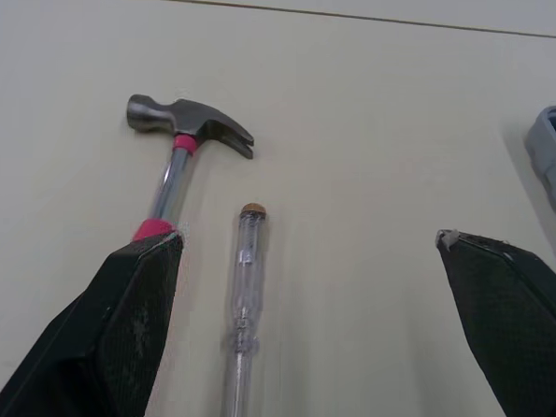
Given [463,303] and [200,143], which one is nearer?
[463,303]

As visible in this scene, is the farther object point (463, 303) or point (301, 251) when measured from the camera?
point (301, 251)

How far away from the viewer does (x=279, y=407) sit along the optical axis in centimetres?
14.4

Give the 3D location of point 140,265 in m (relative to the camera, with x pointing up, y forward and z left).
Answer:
(-0.011, 0.072, 0.027)

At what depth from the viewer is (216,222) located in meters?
0.190

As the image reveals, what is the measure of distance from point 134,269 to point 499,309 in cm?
7.3

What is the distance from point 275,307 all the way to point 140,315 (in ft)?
0.336

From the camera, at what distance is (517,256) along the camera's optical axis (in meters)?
0.072

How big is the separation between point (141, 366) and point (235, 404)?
0.087 metres

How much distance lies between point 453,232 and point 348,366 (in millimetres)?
85

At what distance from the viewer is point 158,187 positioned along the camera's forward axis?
0.197 metres

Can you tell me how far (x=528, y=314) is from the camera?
0.066 metres

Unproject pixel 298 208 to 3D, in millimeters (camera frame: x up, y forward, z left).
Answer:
(0, 198, -11)

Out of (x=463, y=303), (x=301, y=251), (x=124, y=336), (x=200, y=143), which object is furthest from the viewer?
(x=200, y=143)

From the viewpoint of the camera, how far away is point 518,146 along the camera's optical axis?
234mm

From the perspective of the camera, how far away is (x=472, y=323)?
8.4 centimetres

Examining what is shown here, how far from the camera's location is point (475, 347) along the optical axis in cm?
8.4

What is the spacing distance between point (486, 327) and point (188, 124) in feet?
0.572

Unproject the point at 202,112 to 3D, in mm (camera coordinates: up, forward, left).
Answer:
(55, 210, 43)

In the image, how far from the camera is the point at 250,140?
0.687ft

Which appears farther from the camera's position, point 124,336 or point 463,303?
point 463,303

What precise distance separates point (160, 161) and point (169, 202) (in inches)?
1.55

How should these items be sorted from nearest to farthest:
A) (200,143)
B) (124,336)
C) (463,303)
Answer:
(124,336) < (463,303) < (200,143)
